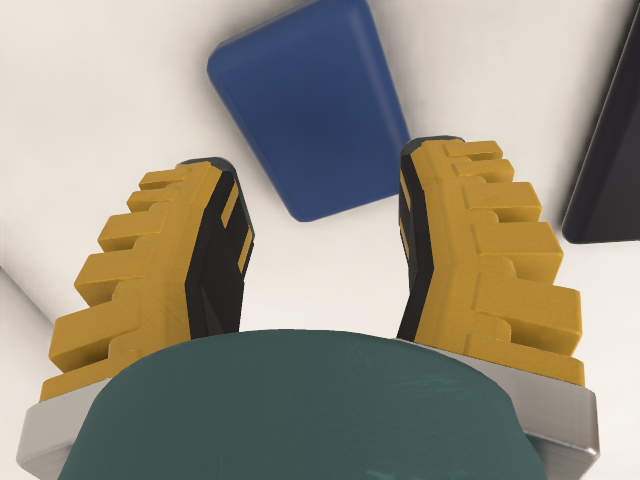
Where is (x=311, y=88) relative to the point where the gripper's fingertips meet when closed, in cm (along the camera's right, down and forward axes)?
(-0.3, -4.4, 2.2)

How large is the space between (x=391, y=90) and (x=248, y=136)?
54 millimetres

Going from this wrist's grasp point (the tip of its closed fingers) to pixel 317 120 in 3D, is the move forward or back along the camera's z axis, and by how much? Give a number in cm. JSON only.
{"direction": "forward", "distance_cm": 3.0}

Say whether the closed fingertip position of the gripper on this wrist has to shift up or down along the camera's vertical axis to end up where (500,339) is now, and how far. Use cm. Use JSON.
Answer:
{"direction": "down", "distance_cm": 2.3}

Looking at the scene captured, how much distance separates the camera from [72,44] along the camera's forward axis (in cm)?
15.4

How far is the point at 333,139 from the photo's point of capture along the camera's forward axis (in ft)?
0.502

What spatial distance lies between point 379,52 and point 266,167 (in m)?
0.059

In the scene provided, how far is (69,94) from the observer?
167 millimetres

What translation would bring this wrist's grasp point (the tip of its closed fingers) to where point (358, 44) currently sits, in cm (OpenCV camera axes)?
(1.2, -5.5, 1.3)

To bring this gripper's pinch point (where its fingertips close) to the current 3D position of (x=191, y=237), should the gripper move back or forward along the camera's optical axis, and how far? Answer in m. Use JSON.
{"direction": "back", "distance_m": 0.025}

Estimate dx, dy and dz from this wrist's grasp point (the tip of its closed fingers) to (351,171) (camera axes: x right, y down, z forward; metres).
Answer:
(0.012, -0.020, 0.044)

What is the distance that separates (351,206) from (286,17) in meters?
0.075

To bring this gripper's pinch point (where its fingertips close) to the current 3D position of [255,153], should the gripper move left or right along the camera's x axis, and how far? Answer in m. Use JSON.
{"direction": "left", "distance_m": 0.025}

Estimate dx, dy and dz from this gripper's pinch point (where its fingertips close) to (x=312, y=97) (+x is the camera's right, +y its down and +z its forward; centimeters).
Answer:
(-0.3, -4.2, 2.4)

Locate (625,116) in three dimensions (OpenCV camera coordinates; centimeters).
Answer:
(11.3, -4.6, 15.3)

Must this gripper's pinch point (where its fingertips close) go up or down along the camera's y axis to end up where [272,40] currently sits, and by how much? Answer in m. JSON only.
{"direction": "up", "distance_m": 0.056}

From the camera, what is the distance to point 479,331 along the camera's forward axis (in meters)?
0.064

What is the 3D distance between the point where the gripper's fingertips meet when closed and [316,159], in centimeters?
4.7

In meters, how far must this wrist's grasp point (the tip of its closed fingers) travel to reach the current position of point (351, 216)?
0.089

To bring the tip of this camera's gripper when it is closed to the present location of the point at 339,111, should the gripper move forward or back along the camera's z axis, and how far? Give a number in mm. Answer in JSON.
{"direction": "forward", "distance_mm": 28}
